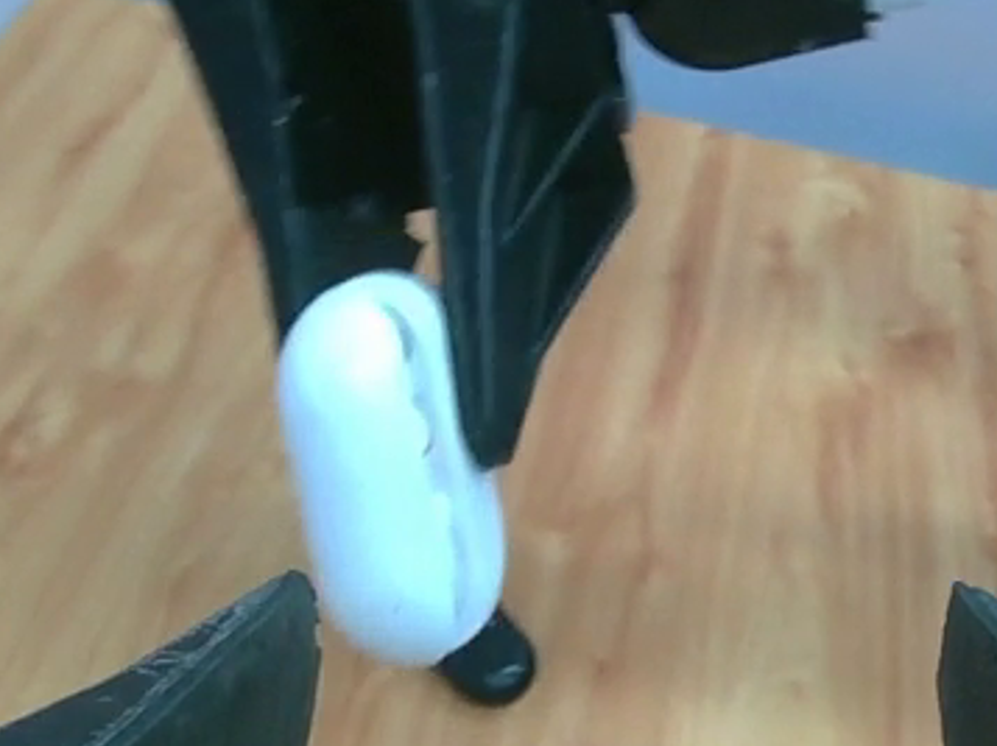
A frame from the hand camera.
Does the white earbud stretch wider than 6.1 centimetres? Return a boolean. False
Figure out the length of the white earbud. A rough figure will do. 7 centimetres.
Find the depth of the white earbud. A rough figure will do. 19 centimetres.
